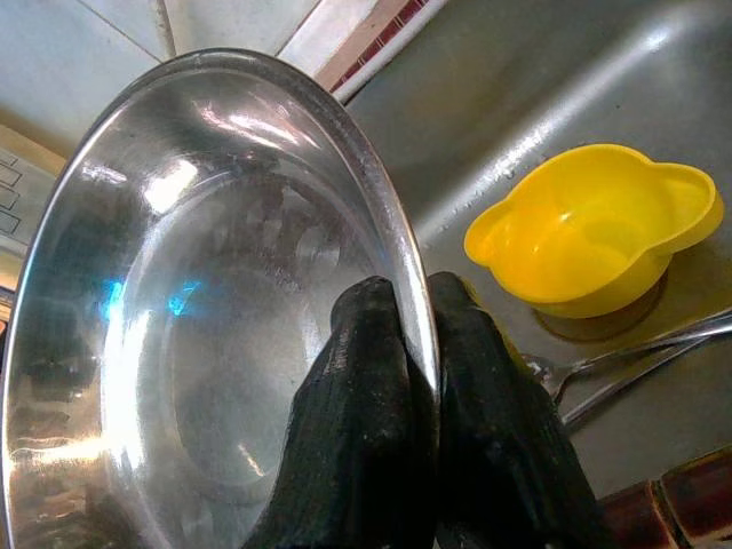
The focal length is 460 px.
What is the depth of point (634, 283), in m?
0.248
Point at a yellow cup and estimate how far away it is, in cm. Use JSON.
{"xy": [588, 239], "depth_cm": 29.6}
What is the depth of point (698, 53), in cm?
30.7
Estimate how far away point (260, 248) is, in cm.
15.4
